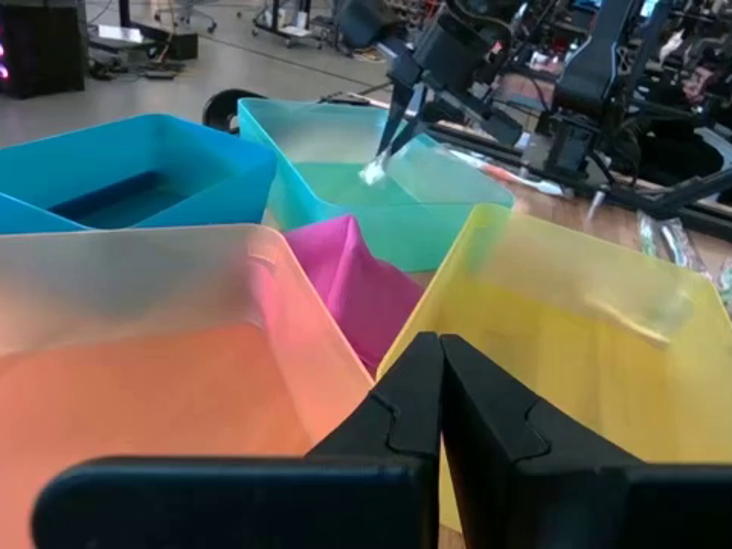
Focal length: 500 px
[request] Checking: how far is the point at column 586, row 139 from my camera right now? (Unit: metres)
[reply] 0.681
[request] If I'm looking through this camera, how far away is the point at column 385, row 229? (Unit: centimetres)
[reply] 43.1
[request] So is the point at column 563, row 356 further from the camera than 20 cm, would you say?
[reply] yes
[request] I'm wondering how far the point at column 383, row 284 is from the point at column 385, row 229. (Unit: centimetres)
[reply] 8.5
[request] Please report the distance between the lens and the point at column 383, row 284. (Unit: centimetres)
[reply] 35.9
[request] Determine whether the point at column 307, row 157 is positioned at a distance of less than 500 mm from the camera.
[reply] no
